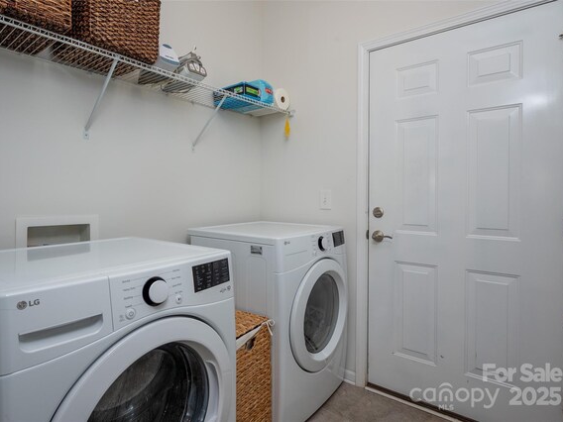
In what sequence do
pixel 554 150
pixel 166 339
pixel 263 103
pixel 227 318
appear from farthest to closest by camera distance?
pixel 263 103
pixel 554 150
pixel 227 318
pixel 166 339

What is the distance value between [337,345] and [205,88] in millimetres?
1538

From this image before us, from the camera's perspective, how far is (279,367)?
4.83 ft

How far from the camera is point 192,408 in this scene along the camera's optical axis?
108 cm

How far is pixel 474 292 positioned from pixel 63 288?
5.77 feet

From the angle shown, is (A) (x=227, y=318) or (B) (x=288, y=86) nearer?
(A) (x=227, y=318)

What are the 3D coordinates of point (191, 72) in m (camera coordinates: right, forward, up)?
(-0.44, 1.59, 0.67)

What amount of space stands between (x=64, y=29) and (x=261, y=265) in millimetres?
1154

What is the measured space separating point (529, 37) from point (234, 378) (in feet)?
6.27

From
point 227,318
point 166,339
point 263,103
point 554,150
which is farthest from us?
point 263,103

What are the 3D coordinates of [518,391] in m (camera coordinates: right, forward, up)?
(1.11, 1.60, -0.85)

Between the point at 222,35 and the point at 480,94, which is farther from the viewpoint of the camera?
the point at 222,35

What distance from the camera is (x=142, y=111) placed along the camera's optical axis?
1.68m

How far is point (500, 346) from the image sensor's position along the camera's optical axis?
1.64 metres

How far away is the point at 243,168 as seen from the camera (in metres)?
2.30

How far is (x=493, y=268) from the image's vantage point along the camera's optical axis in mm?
1646

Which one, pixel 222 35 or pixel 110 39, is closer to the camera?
pixel 110 39

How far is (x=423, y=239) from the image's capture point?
1.83m

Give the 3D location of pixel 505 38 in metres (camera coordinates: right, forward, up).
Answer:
(1.04, 1.60, 0.81)

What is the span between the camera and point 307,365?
1.62m

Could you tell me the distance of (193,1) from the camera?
1.91 m

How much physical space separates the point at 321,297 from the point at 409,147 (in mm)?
970

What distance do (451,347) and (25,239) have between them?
6.71ft
